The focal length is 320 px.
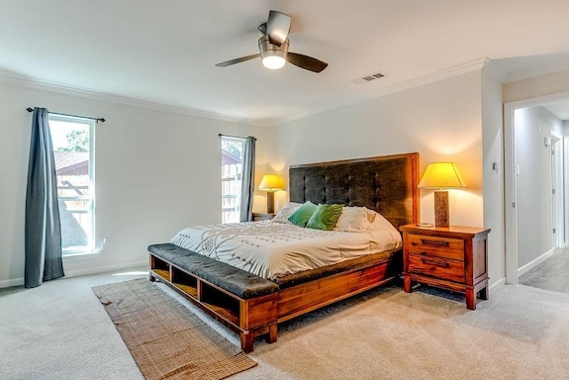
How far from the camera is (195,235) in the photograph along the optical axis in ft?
11.6

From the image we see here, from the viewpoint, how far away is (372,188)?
427 cm

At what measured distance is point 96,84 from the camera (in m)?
3.94

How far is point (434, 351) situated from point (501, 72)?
317cm

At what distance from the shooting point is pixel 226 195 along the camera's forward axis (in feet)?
18.8

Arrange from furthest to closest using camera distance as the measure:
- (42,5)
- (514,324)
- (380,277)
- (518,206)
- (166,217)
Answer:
(166,217) > (518,206) > (380,277) > (514,324) > (42,5)

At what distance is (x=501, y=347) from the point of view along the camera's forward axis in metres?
2.29

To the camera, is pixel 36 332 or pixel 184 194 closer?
pixel 36 332

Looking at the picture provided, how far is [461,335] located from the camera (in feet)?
8.12

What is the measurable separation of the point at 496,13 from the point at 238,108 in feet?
11.7

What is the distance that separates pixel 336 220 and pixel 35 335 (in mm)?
3104

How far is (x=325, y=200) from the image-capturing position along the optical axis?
16.1 ft

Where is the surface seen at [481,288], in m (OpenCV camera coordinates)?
(1.97, 0.99, 3.22)

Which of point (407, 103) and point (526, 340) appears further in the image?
point (407, 103)

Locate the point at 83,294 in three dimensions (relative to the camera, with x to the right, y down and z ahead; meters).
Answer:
(-2.22, 1.15, 3.39)

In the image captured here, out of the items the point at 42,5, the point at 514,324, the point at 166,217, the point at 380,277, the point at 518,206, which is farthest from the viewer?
the point at 166,217

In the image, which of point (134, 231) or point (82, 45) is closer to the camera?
point (82, 45)

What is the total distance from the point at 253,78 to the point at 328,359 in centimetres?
308

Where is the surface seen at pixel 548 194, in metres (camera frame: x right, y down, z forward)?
(4.35, 0.07, 5.35)

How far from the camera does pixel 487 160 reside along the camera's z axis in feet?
11.4

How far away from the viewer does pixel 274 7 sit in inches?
90.4

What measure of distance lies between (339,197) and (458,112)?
6.02ft

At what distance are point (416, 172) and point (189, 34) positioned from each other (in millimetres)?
2904
